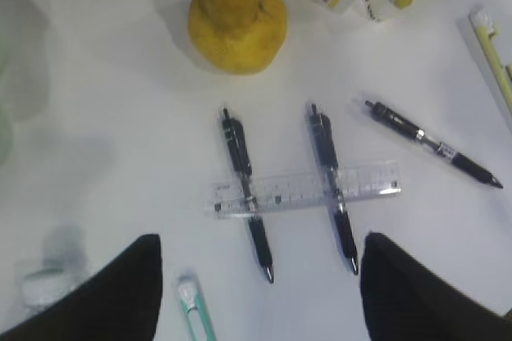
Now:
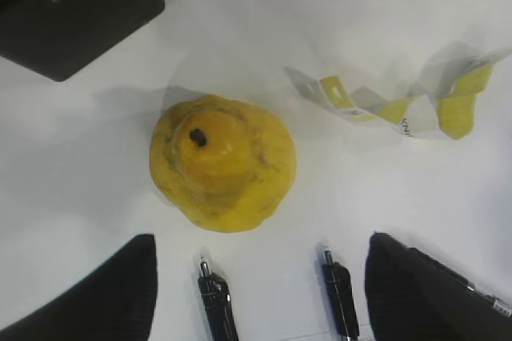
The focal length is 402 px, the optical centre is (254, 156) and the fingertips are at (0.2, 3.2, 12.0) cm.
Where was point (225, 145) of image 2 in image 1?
out of view
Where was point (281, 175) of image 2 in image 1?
[275, 21]
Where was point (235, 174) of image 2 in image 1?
[243, 6]
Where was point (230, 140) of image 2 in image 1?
out of view
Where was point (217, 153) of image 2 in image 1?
out of view
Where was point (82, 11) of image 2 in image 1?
out of view
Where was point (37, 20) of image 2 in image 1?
out of view
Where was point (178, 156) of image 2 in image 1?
out of view
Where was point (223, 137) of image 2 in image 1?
out of view
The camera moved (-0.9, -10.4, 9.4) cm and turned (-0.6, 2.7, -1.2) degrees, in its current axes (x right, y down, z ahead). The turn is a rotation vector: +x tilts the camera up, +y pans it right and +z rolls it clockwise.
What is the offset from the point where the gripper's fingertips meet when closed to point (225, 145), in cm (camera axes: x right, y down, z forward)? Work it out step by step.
In image 1: out of view, so can't triangulate
Depth by eye: about 15.2 cm
Right of the camera = (x - centre x) * depth / focal length = (225 - 254) * 15.2 / 402 = -1.1 cm
Down from the camera = (y - centre y) * depth / focal length = (145 - 156) * 15.2 / 402 = -0.4 cm
From the fingertips = (right, down, depth) - fingertips = (-1.1, -0.4, 15.2) - (0.2, 3.2, 12.0) = (-1.3, -3.6, 3.2) cm
Between the fingers? no
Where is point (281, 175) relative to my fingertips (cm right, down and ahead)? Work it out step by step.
In image 1: (275, 21)
Lens distortion: small
Without the rotation = (275, 21) rotated by (0.6, -2.7, 1.2) degrees = (259, 17)
Disparity in y = 17 - 175 = -158 px
Pixels from centre = 17 - 156 = -139 px
Depth = (focal length * move down - pixels from centre * move ahead) / disparity = (402 * (-10.4) - (-139) * 9.4) / (-158) = (-4180.8 - (-1306.6)) / (-158) = -2874.2 / (-158) = 18.2 cm
Right of the camera = (x - centre x) * depth / focal length = (281 - 254) * 18.2 / 402 = 1.2 cm
Down from the camera = (y - centre y) * depth / focal length = (175 - 156) * 18.2 / 402 = 0.9 cm
From the fingertips = (right, down, depth) - fingertips = (1.2, 0.9, 18.2) - (0.2, 3.2, 12.0) = (1.0, -2.3, 6.2) cm
Between the fingers? no
